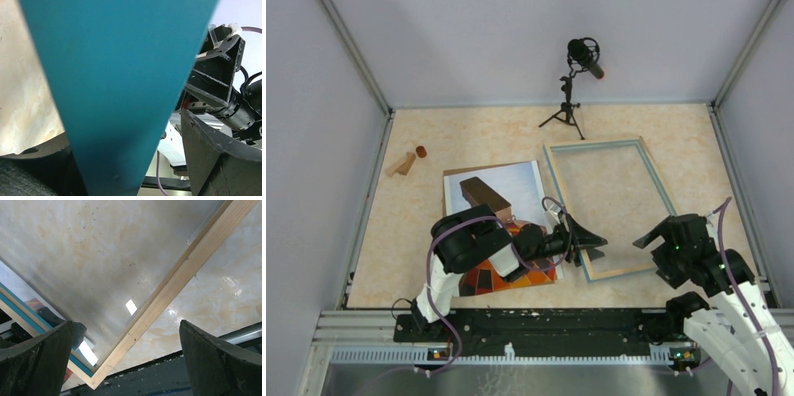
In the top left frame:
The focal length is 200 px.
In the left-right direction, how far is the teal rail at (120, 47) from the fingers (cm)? left 0.5 centimetres
